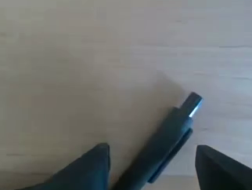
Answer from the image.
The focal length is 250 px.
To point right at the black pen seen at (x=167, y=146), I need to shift 0 centimetres right and 1 centimetre up.
